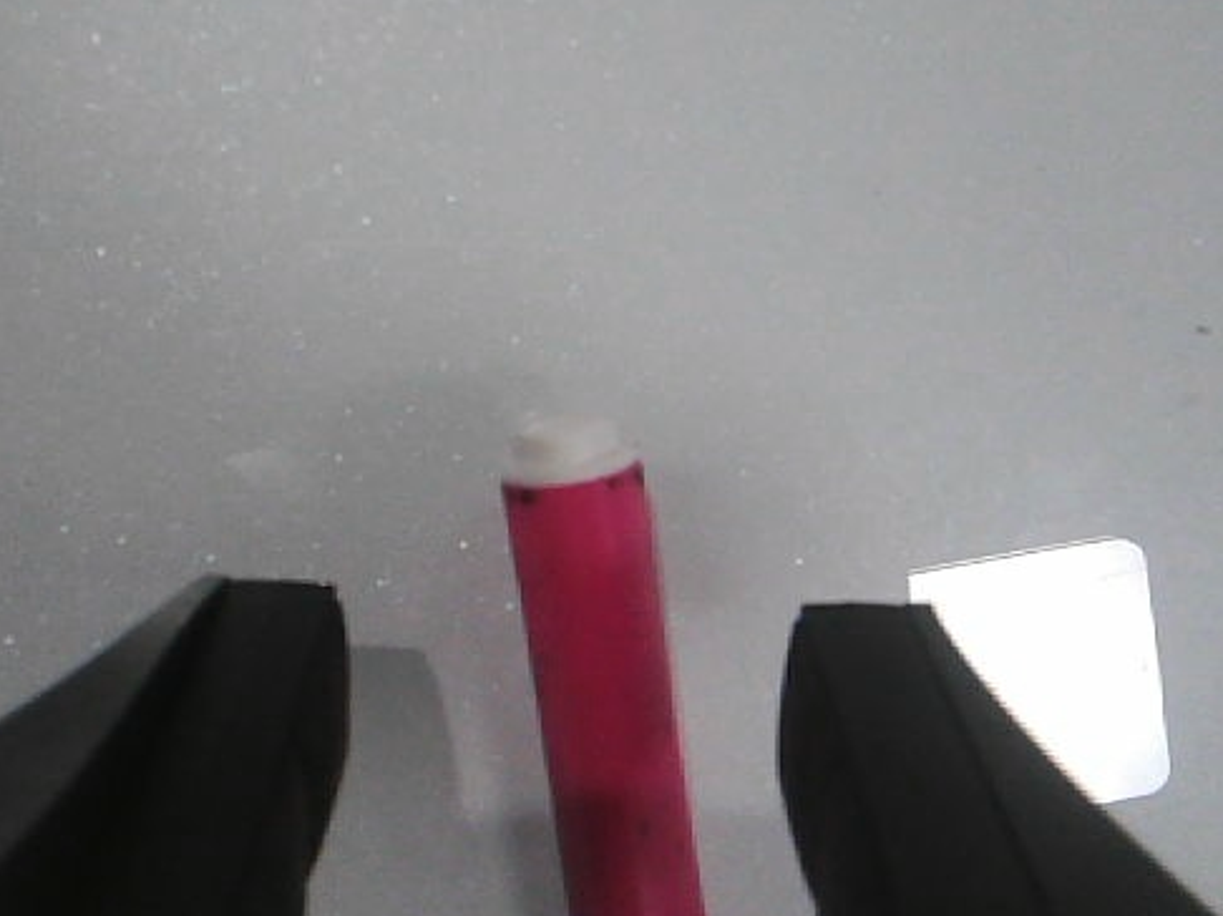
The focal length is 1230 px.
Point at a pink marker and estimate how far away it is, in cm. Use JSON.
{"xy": [575, 484], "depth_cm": 13.1}
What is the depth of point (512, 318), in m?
0.144
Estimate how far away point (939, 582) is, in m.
0.150
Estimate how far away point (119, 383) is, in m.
0.142
